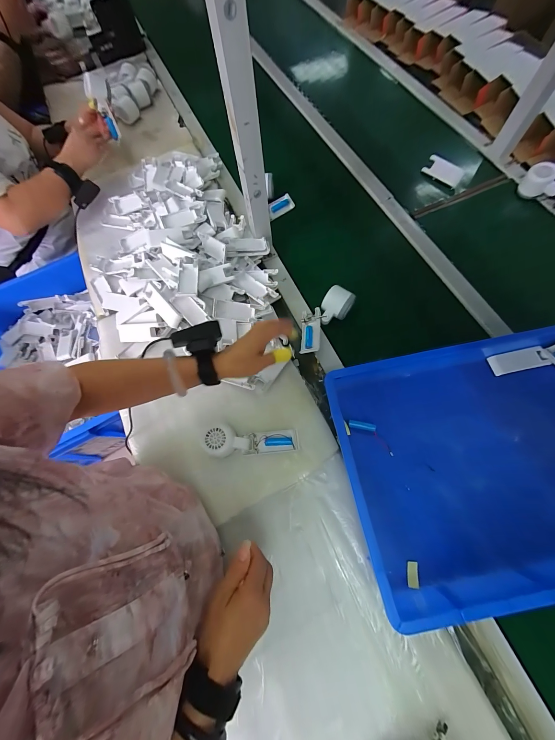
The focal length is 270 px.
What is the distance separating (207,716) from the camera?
0.847 ft

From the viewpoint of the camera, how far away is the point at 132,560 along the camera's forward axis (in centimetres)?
23.1

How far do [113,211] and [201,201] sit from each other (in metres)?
0.26

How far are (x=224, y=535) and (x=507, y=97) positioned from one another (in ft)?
4.28

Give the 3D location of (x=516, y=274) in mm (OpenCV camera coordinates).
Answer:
(637, -254, 710)

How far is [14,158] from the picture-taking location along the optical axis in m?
0.69

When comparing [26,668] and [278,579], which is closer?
[26,668]

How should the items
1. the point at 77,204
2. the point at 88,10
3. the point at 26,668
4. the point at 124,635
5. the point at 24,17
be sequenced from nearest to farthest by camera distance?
the point at 26,668 → the point at 124,635 → the point at 77,204 → the point at 24,17 → the point at 88,10

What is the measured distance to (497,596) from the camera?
1.164ft

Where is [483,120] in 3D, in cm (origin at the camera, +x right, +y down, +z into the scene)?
(60.3, -73.1, 78.1)

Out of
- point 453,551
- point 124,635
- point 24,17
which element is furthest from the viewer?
point 24,17

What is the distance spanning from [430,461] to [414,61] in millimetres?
1322

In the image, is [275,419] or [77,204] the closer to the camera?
[275,419]

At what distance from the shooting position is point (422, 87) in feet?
2.79

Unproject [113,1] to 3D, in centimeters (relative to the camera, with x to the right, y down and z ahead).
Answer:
(-53.4, -120.4, 86.9)

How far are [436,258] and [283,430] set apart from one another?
0.56 metres

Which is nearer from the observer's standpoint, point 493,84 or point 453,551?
point 453,551

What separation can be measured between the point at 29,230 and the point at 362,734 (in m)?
1.26

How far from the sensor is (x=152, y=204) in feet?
2.10

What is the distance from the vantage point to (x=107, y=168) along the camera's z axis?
0.79 m

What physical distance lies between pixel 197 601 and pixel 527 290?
977 millimetres

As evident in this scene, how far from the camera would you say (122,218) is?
703 millimetres

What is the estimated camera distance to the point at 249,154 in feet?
1.51
